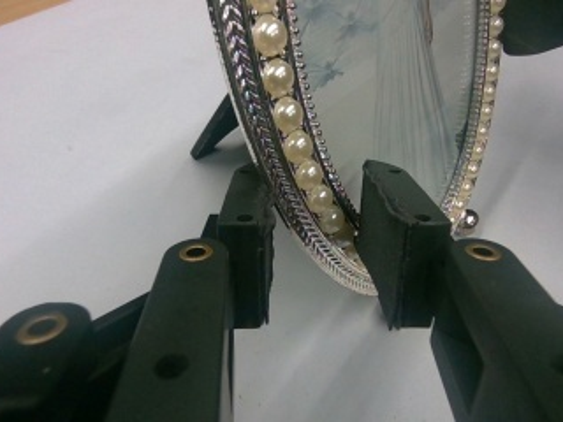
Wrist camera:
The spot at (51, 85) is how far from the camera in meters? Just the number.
0.239
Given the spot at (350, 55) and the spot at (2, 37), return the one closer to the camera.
spot at (350, 55)
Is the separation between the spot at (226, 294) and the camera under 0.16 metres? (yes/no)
Yes.
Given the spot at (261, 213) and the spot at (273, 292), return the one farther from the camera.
spot at (273, 292)
